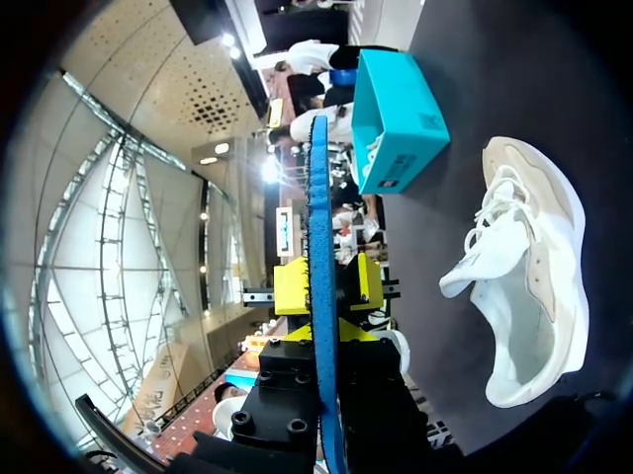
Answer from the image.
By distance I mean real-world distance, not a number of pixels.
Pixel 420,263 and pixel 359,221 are two hundred thirty-seven centimetres apart.
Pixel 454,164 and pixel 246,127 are six hundred twenty-two centimetres apart.
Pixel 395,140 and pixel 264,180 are five hundred ninety-eight centimetres apart.
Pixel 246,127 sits four hundred ninety-nine centimetres from the camera.
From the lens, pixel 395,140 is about thirty-five centimetres away.
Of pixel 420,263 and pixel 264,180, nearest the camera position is pixel 420,263.
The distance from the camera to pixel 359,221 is two hundred eighty-eight centimetres.
